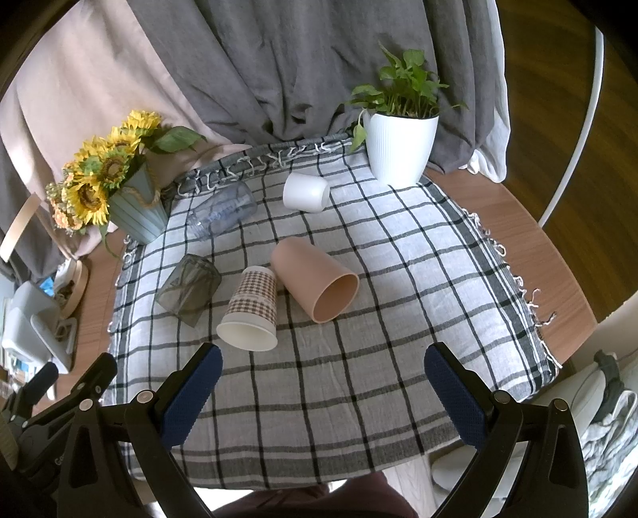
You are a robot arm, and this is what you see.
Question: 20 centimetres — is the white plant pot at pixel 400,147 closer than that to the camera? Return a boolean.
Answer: False

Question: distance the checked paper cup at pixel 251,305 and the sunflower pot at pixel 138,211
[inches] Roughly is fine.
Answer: About 14 inches

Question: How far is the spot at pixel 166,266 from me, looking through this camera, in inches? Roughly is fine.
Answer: About 16 inches

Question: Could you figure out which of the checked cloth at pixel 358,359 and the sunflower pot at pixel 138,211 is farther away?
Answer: The sunflower pot

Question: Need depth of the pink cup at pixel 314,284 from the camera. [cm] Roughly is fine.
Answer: About 27 centimetres

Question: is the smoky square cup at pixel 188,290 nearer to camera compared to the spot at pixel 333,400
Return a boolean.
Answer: False

